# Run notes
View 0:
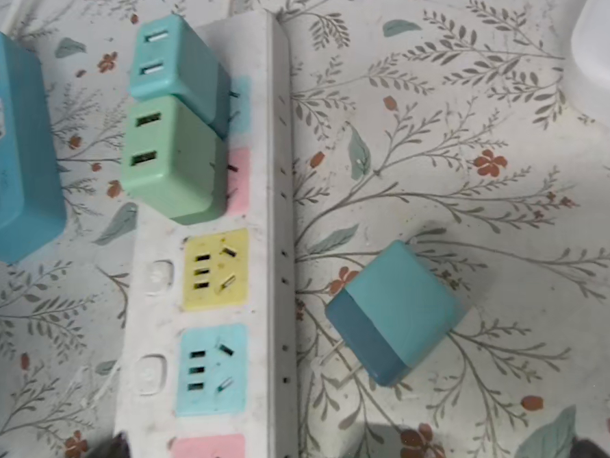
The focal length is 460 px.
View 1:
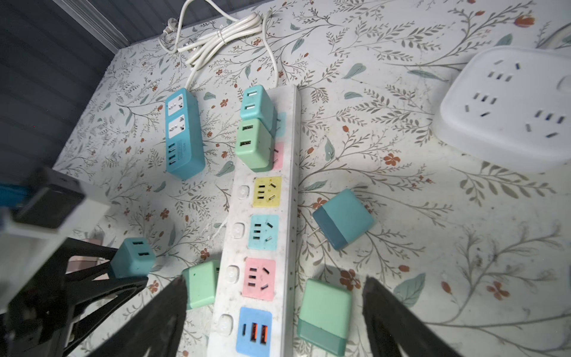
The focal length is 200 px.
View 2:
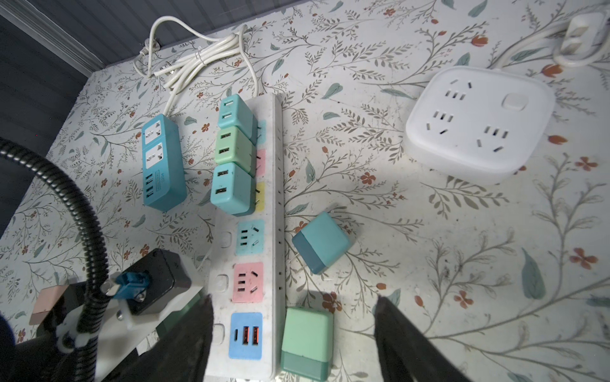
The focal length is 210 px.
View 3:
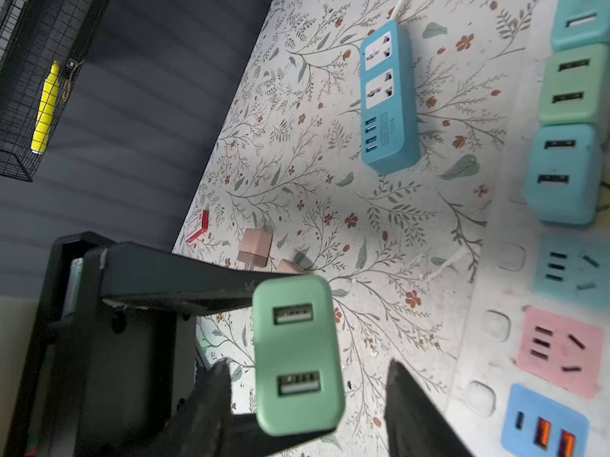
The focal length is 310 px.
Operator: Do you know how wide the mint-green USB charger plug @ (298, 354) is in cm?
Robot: The span of the mint-green USB charger plug @ (298, 354) from edge to edge is 2.5 centimeters.
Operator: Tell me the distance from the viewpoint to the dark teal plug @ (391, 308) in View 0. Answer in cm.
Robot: Looking through the camera, the dark teal plug @ (391, 308) in View 0 is about 19.2 centimeters away.
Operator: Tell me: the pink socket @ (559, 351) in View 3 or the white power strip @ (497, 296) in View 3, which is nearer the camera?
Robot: From the camera's viewpoint, the closer of the pink socket @ (559, 351) in View 3 and the white power strip @ (497, 296) in View 3 is the pink socket.
